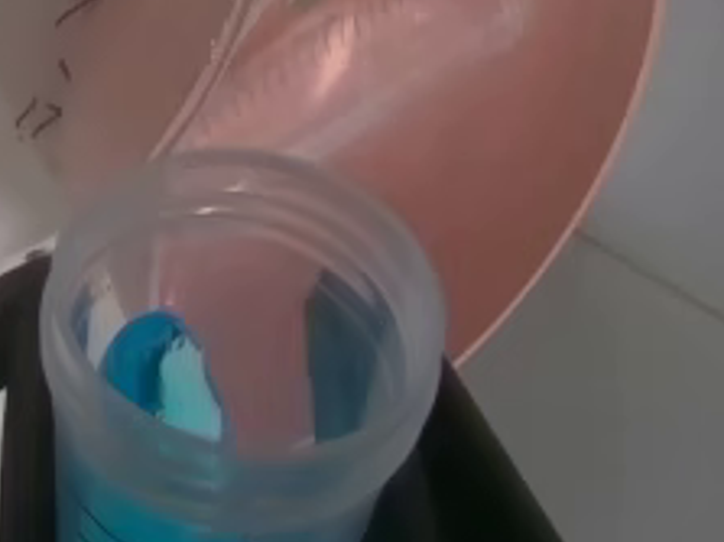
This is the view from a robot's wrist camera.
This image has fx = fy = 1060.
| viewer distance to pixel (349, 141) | 30.2 centimeters |
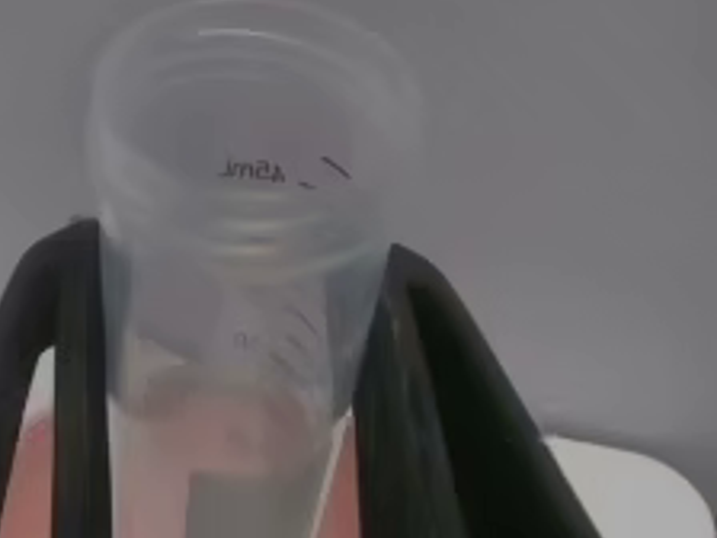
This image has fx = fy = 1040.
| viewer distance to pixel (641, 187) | 34.4 centimeters |
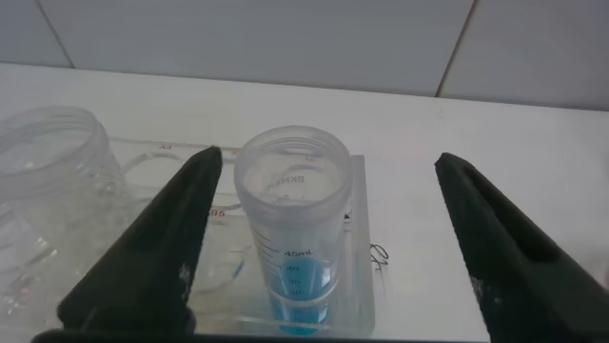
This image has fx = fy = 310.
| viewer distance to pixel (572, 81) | 30.4 centimeters |
